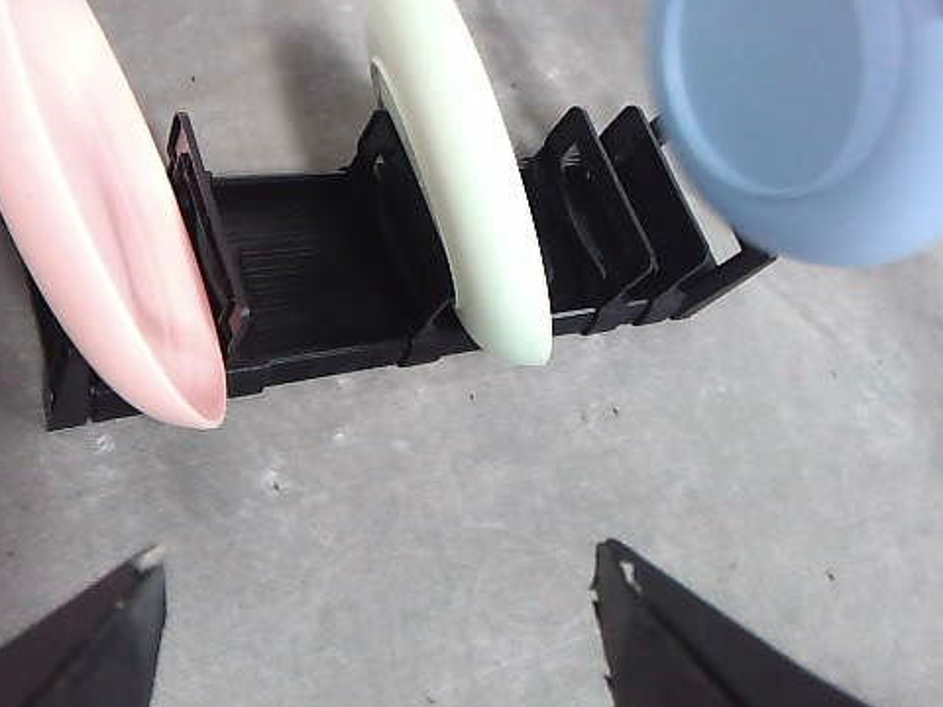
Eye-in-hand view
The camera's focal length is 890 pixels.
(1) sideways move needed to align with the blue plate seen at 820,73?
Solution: 17.9 centimetres to the right.
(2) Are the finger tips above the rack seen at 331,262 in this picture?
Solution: No.
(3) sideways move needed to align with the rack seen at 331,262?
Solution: 2.9 centimetres to the left.
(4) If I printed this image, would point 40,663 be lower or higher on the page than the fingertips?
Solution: Lower.
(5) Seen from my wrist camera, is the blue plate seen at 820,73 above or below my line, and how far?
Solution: 5.2 centimetres up.
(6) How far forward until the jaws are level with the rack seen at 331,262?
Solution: 37.0 centimetres.
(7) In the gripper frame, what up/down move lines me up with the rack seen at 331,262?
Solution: 5.0 centimetres down.
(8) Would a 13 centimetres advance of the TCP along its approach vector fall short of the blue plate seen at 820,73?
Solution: Yes.
